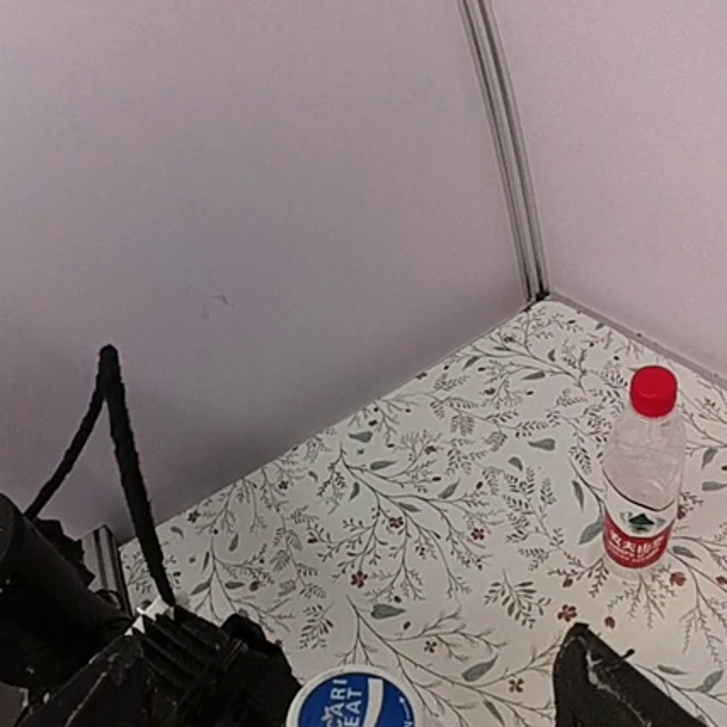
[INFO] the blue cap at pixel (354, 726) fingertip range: 2.2 cm
